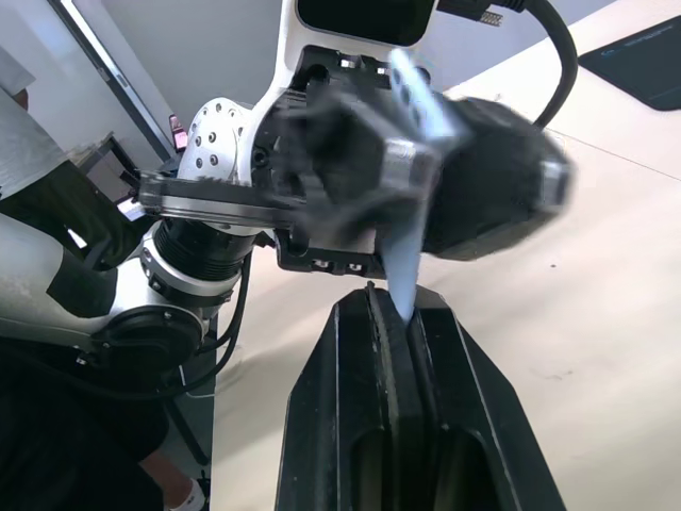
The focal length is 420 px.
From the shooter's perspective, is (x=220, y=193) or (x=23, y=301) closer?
(x=220, y=193)

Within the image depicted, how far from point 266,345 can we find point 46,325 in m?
0.15

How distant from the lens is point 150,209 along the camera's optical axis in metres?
0.11

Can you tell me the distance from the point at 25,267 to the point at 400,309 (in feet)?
0.82

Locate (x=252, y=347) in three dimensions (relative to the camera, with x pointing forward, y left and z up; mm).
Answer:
(348, 75, -78)

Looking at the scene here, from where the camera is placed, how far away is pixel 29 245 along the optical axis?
24.3 cm

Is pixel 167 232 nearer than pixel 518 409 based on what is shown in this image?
No

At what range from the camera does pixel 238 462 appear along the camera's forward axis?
272mm

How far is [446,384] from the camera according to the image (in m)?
0.06

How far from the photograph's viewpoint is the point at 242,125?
20.9cm

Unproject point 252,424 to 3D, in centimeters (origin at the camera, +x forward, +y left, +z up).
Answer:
(29.2, 6.3, -12.0)

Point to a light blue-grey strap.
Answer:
(410, 229)

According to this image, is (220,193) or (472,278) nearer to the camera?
(220,193)

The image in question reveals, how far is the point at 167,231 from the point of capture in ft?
0.81

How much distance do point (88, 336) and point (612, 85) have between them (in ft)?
1.77

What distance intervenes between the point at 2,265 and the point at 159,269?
80 mm

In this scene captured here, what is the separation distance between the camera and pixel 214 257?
0.820 feet

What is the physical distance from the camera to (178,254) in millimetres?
246
